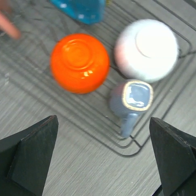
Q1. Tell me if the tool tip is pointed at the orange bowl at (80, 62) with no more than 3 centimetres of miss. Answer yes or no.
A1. no

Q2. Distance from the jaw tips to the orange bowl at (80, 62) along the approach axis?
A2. ~146 millimetres

